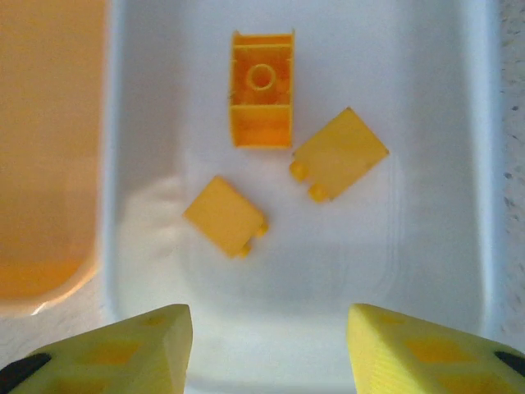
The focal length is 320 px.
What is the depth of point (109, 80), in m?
0.207
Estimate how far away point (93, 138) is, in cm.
21.0
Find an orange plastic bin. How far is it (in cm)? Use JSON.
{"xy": [52, 38], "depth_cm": 21.6}
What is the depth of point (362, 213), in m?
0.192
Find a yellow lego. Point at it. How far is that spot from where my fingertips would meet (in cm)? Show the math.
Where the fingertips would meet: pixel (268, 319), depth ≈ 9.3 cm
Yellow lego: pixel (345, 149), depth ≈ 16.4 cm
Forward = object depth - fingertip depth = 16.4 - 9.3 = 7.1 cm
Right of the fingertips ≈ 4.0 cm
Down from the fingertips ≈ -6.0 cm
Distance = sqrt(forward^2 + right^2 + down^2) = sqrt(7.1^2 + 4.0^2 + (-6.0)^2) = 10.1 cm
